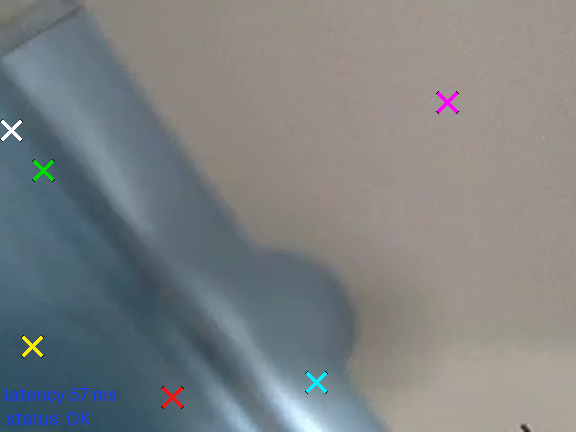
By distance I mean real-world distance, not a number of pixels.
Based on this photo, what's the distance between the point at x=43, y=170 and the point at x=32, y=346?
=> About 2.2 centimetres.
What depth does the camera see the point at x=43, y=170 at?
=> About 10.9 centimetres.
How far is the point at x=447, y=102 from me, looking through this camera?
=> About 10.2 centimetres.
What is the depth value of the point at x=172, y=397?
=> About 11.8 centimetres.
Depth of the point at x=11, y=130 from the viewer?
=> About 10.8 centimetres.
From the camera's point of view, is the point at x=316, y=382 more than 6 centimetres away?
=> Yes.
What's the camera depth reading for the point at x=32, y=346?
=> About 10.6 centimetres.
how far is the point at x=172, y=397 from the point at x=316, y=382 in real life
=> About 2.2 centimetres.
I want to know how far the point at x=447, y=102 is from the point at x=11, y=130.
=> About 5.4 centimetres.
